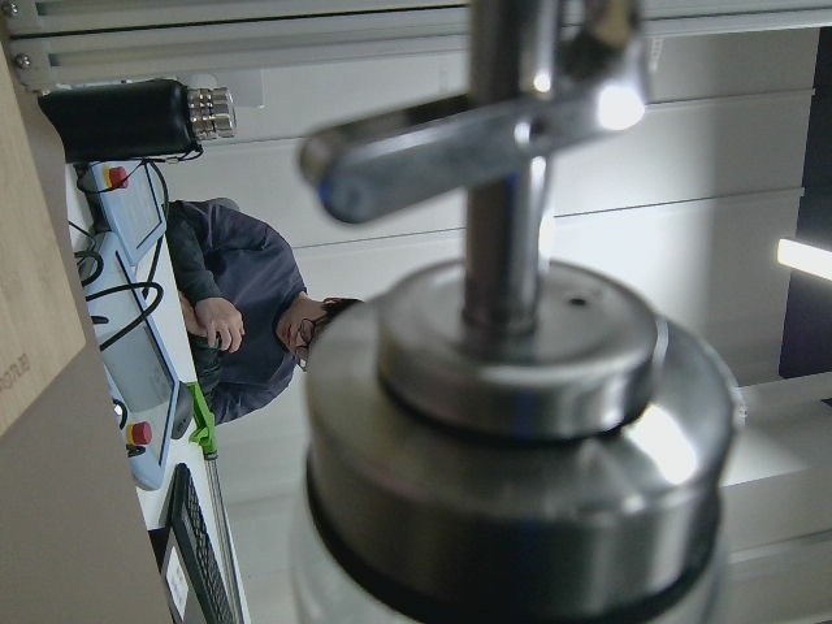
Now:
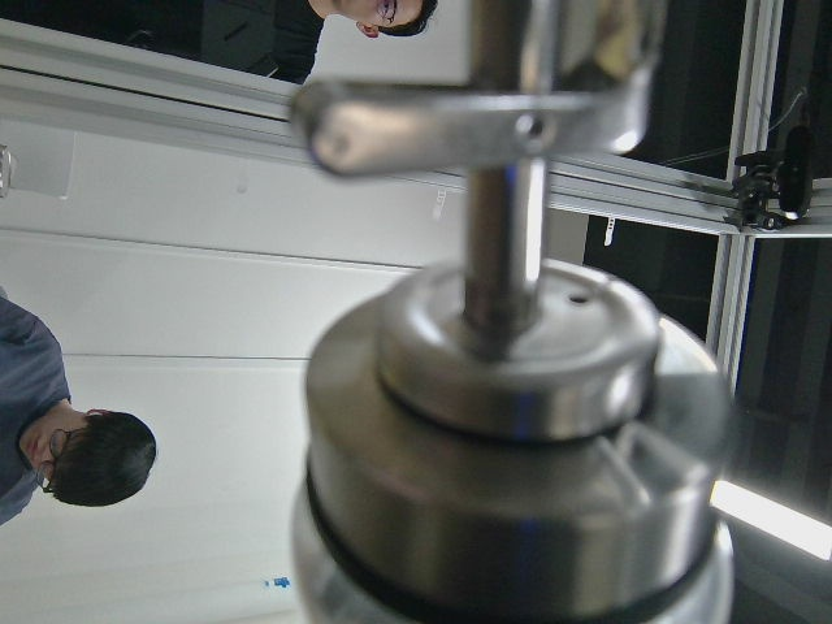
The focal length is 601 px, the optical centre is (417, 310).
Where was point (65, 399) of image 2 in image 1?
[303, 291]
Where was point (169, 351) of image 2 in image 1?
[376, 234]
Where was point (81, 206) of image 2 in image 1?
[277, 110]
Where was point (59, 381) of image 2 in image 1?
[295, 276]
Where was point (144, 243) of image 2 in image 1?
hidden
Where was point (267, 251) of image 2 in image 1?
hidden
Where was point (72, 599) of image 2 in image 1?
hidden
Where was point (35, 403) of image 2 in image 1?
[281, 298]
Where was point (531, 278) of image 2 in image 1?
moved
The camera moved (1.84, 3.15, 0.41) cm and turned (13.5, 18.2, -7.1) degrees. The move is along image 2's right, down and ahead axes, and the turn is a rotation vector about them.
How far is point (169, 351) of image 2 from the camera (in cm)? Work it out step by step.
Match in image 1: (376, 234)
Lens distortion: small
Corrected for the turn = (376, 234) rotated by (-13.5, -18.2, 7.1) degrees = (175, 359)
Parallax in y = 359 − 351 = 8 px, too small to triangulate
Depth by eye ≈ 229.6 cm
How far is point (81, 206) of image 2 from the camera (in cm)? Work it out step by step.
Match in image 1: (277, 110)
Lens distortion: small
Corrected for the turn = (277, 110) rotated by (-13.5, -18.2, 7.1) degrees = (87, 215)
Parallax in y = 215 − 206 = 9 px, too small to triangulate
Depth by eye ≈ 210.3 cm
